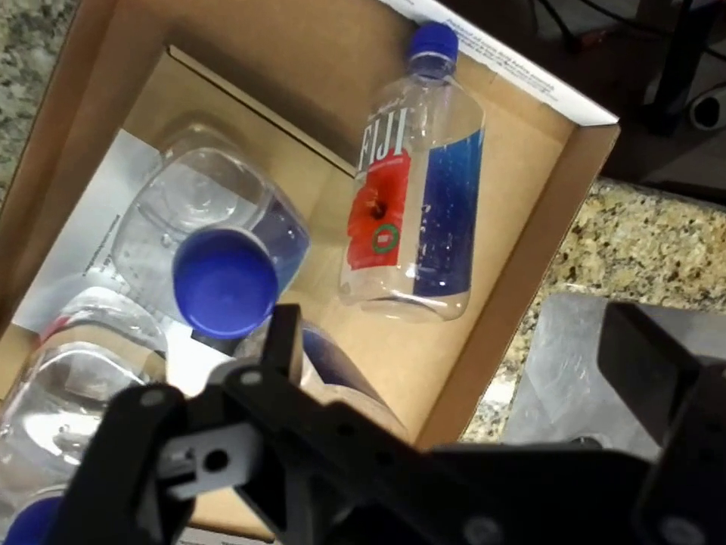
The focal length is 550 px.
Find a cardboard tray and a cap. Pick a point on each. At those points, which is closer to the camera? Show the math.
Cardboard tray: at (299, 57), depth ≈ 34.3 cm
Cap: at (224, 277), depth ≈ 15.8 cm
Depths: 15.8 < 34.3
Closer to the camera: cap
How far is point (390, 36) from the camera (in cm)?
35.5
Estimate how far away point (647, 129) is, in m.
1.40
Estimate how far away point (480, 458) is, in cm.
9.3
